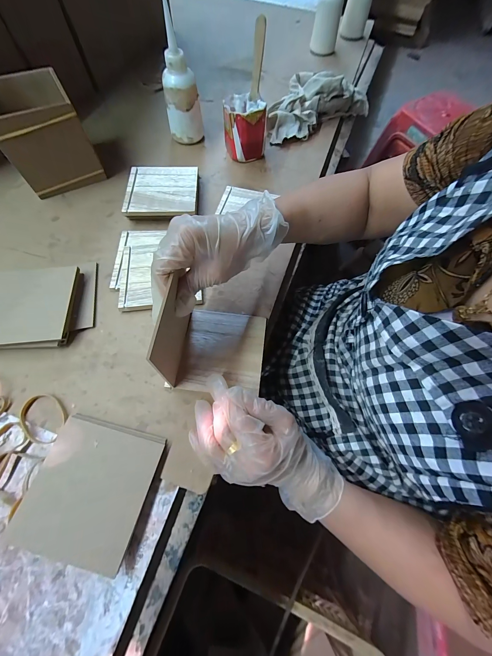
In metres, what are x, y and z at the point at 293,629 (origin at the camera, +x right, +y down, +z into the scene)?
(0.101, 0.642, 0.532)

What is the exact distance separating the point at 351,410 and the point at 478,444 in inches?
6.89

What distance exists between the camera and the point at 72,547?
0.221 metres

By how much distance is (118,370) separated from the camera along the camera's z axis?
0.976ft

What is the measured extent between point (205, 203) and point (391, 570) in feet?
1.697

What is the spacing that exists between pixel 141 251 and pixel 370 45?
0.874 m

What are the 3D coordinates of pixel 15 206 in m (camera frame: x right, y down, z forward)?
(-0.370, -0.194, 0.401)

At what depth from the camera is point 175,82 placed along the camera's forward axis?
1.317 feet

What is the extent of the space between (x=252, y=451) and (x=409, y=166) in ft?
1.077

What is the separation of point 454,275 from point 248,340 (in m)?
0.206

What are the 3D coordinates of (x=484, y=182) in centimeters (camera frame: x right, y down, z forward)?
(17.1, -10.5, 17.9)

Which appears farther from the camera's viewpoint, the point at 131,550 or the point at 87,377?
the point at 87,377

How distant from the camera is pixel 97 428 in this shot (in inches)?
10.33

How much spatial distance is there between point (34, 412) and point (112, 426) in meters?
0.090

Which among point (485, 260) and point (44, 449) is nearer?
point (485, 260)

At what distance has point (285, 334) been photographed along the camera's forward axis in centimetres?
40.0

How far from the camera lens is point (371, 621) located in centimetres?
74.4

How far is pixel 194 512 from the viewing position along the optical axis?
256 mm

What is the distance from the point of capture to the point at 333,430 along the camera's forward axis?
31.0 cm

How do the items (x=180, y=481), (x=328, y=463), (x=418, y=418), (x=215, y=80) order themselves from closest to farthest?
1. (x=418, y=418)
2. (x=180, y=481)
3. (x=328, y=463)
4. (x=215, y=80)

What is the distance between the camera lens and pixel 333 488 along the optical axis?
25.8 centimetres

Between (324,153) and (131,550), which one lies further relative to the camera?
(324,153)

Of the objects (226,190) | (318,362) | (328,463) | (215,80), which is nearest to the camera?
(328,463)
